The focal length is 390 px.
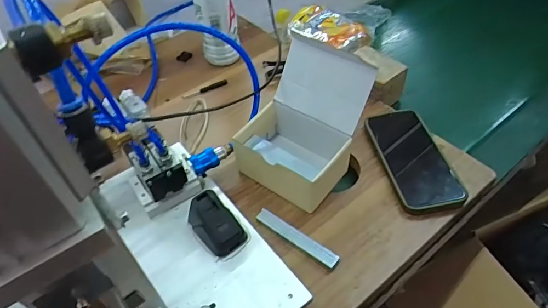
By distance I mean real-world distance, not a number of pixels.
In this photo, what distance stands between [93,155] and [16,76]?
0.184 ft

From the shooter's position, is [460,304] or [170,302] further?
[460,304]

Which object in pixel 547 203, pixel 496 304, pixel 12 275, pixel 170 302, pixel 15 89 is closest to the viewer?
pixel 15 89

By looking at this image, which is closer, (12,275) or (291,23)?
(12,275)

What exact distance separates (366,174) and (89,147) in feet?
1.27

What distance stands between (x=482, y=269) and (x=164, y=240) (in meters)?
0.48

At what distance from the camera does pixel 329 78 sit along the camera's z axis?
0.48 meters

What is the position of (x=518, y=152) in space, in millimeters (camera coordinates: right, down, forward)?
(346, -3, 553)

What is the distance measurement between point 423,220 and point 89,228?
1.277 feet

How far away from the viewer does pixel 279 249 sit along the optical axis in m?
0.45

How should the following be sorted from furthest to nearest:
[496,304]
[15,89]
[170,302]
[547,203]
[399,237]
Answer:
[547,203], [496,304], [399,237], [170,302], [15,89]

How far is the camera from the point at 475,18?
2.764 ft

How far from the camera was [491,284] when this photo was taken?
1.916 ft

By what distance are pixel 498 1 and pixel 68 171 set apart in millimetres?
958

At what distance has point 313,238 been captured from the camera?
456 millimetres

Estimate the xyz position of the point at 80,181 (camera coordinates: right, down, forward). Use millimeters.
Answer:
(-88, 12, 178)

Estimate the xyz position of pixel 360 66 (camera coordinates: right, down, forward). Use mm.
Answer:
(100, -102, 452)

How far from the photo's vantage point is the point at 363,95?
453 millimetres

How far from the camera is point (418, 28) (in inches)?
35.65

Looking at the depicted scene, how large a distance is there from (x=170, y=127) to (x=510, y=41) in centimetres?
65.6

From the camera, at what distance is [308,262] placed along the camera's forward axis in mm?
434

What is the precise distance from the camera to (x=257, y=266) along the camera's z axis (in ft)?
1.33

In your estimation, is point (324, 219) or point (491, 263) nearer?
point (324, 219)
